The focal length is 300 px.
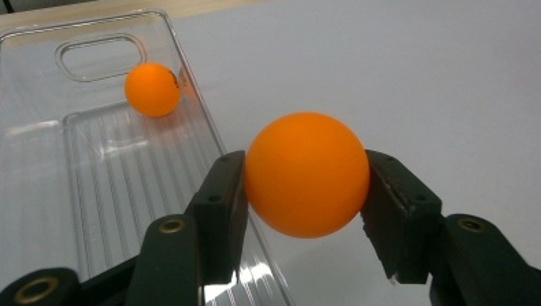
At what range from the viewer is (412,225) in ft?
0.209

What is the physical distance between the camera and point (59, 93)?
0.764ft

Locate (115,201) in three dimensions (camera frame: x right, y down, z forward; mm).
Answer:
(-107, 33, 205)

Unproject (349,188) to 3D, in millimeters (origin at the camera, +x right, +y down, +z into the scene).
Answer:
(20, 9, 75)

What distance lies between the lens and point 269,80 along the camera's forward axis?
11.08 inches

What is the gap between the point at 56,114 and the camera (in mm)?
238

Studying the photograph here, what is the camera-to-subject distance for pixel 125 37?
0.705ft

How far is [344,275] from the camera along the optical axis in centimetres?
18.6

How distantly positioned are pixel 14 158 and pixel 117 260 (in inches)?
4.64

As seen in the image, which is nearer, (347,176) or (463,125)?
(347,176)

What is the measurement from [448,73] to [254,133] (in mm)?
217

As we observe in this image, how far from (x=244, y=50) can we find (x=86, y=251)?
0.222 m

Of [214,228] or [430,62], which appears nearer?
[214,228]

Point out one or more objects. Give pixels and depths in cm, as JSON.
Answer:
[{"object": "orange ball", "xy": [304, 174], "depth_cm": 7.3}]

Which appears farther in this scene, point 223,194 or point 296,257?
point 296,257

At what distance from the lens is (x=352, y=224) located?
20.5 centimetres

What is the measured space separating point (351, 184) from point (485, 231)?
0.097ft

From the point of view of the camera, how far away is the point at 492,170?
0.238 meters
